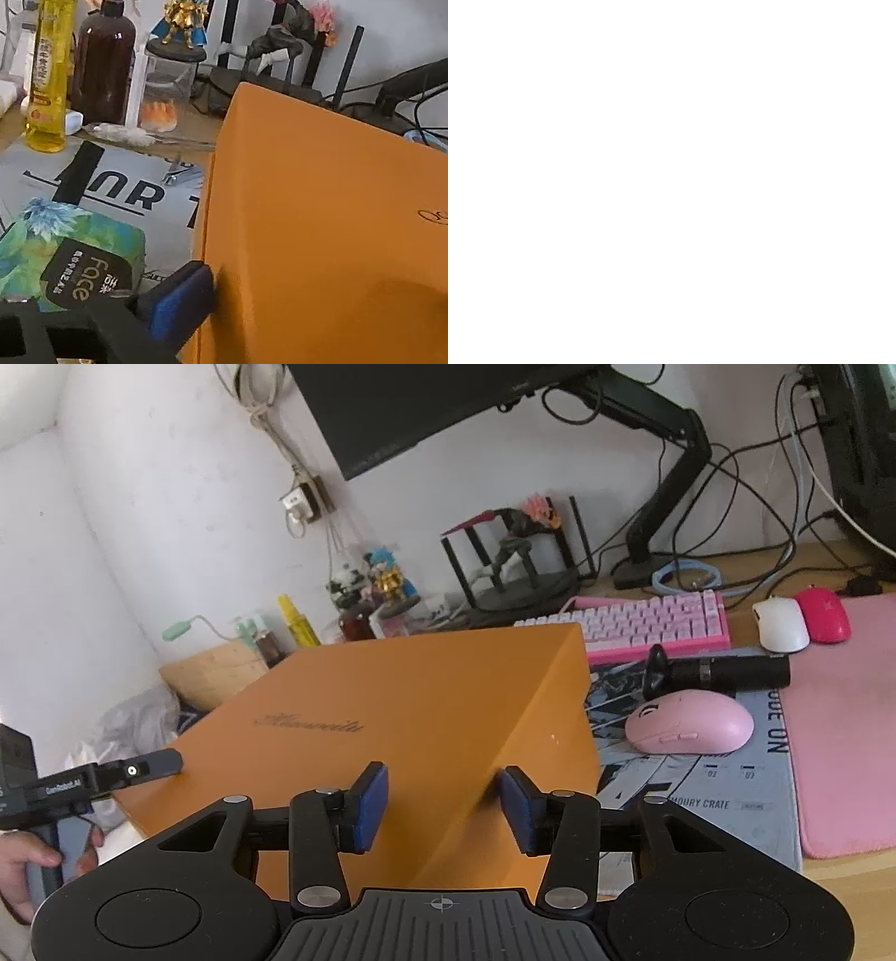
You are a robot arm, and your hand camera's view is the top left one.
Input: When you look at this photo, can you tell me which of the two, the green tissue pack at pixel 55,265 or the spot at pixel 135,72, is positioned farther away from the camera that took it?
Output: The spot at pixel 135,72
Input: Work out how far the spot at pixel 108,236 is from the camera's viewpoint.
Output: About 31.4 cm
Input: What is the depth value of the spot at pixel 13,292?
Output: About 25.1 cm
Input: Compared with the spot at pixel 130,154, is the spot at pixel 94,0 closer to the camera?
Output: No
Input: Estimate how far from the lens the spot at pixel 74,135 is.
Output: About 52.8 cm
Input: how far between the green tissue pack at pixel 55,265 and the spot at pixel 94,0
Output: About 44.5 cm
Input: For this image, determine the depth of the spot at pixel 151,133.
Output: About 57.3 cm
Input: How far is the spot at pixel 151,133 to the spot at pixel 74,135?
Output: About 9.8 cm
